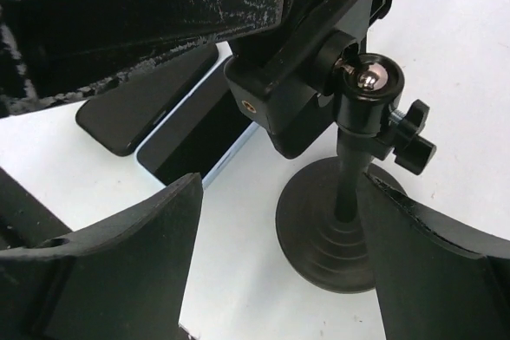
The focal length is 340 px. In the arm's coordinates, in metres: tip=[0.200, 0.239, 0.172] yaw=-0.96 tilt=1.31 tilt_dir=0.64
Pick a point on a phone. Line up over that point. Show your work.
Phone: pixel (206, 128)
Spot straight below the gripper: (296, 237)
Error right in the image: about -0.084 m
Error up in the image: about 0.100 m
Image right, in the arm's axes = (cos(yaw), sin(yaw)) = (cos(-0.96), sin(-0.96)) = (0.574, -0.819)
Image up, in the arm's axes = (-sin(yaw), cos(yaw)) = (0.819, 0.574)
Move = error right * image right + error up * image up = -0.084 * (0.574, -0.819) + 0.100 * (0.819, 0.574) = (0.034, 0.126) m
New position = tip + move = (0.200, 0.239) + (0.034, 0.126) = (0.234, 0.365) m
Length of the move = sqrt(0.034^2 + 0.126^2) = 0.131 m
Lined up to begin with (within 0.02 m)? 0.131 >= 0.02, so no
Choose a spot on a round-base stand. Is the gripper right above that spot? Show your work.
Round-base stand: pixel (323, 247)
Spot straight below the gripper: (296, 237)
Error right in the image: about 0.022 m
Error up in the image: about -0.009 m
Image right, in the arm's axes = (cos(yaw), sin(yaw)) = (cos(-0.96), sin(-0.96)) = (0.574, -0.819)
Image up, in the arm's axes = (-sin(yaw), cos(yaw)) = (0.819, 0.574)
Move = error right * image right + error up * image up = 0.022 * (0.574, -0.819) + (-0.009) * (0.819, 0.574) = (0.005, -0.023) m
New position = tip + move = (0.200, 0.239) + (0.005, -0.023) = (0.205, 0.216) m
Length of the move = sqrt(0.005^2 + (-0.023)^2) = 0.024 m
Lined up (within 0.02 m)? 0.024 >= 0.02, so no
